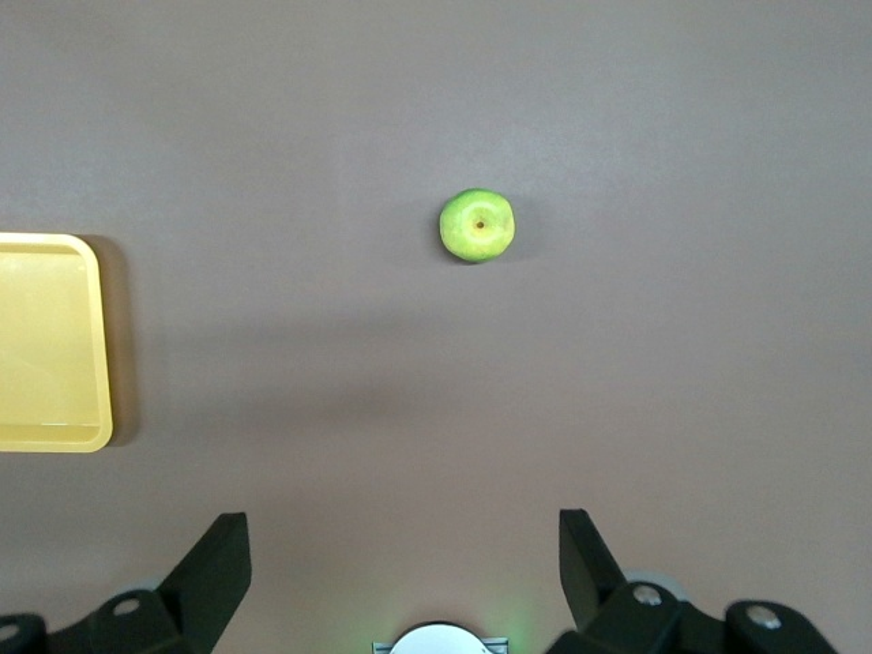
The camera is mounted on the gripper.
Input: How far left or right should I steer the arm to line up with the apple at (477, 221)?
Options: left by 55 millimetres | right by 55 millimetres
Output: right by 55 millimetres
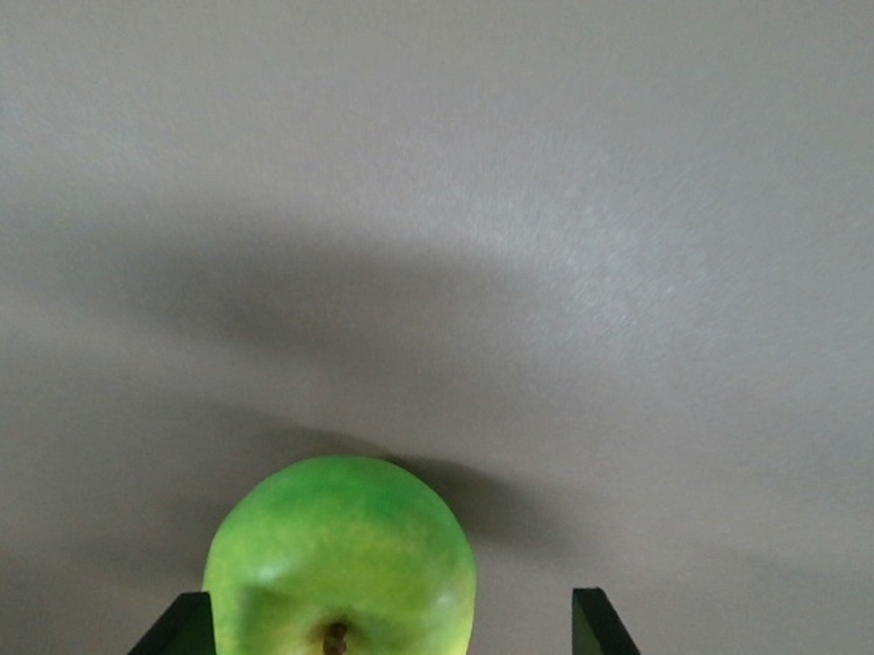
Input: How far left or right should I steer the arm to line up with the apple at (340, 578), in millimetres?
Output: Left by 13 millimetres
